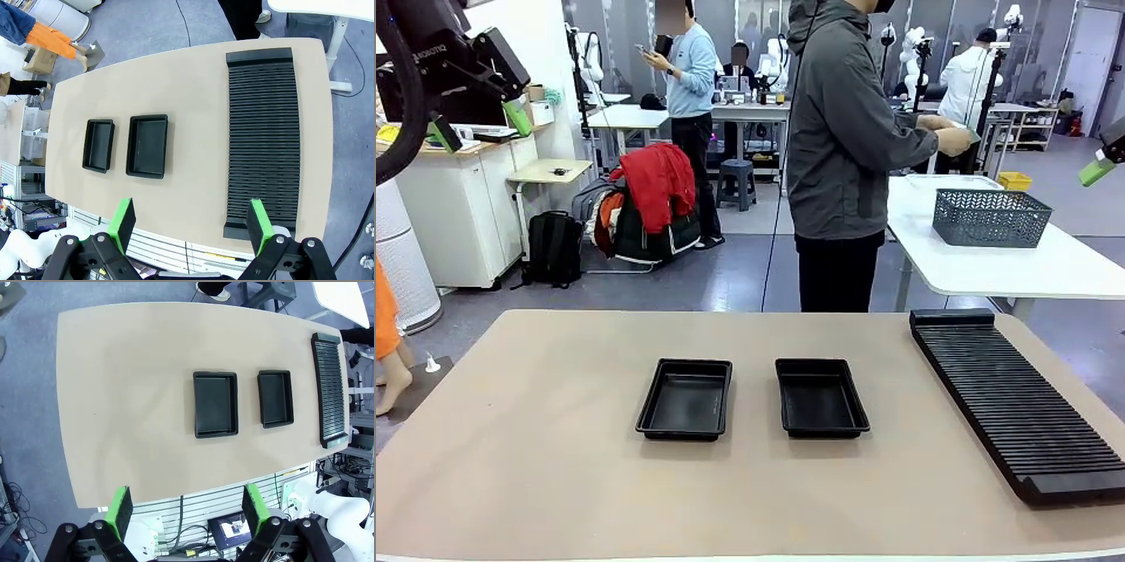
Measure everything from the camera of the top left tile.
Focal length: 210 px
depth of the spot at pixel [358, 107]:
1094 mm.
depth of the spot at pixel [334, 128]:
1165 mm.
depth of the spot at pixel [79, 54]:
1963 mm.
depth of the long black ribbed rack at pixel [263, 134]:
495 mm.
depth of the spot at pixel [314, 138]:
458 mm.
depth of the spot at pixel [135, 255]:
797 mm.
